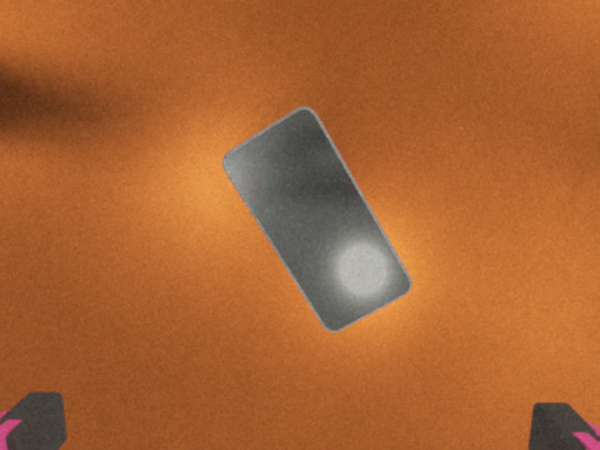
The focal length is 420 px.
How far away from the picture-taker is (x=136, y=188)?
28.7 centimetres

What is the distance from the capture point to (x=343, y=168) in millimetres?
274

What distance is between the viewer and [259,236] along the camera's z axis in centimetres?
29.2

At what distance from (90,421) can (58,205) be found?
0.17 metres

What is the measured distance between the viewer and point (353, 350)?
1.012 ft

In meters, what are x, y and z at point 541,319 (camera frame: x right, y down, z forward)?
(0.175, 0.068, 0.301)

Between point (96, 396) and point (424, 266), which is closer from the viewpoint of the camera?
point (424, 266)

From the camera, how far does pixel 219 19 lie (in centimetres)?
26.5

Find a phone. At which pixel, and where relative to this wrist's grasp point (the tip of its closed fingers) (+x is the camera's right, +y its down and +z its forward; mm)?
(318, 219), offset (13, -47, 189)

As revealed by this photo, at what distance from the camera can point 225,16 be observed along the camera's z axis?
0.868 feet

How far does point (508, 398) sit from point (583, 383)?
0.06m

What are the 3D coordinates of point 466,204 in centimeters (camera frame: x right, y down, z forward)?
(11.4, -1.4, 28.6)

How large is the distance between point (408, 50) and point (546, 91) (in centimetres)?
9.4

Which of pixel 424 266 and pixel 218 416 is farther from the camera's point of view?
pixel 218 416

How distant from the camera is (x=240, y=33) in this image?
266mm

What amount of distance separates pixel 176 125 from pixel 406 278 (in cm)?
18.7

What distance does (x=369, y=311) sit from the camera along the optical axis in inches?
11.55
